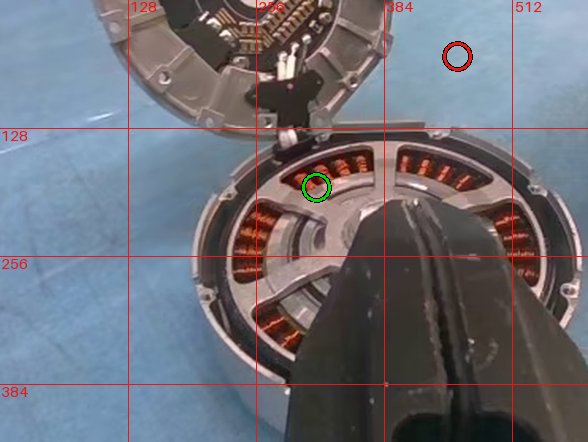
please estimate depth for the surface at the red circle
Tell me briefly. 27.4 centimeters from the camera.
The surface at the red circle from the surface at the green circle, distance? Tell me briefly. I'd say 13.3 centimeters.
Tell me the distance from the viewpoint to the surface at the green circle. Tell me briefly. The camera is 17.9 centimeters from the surface at the green circle.
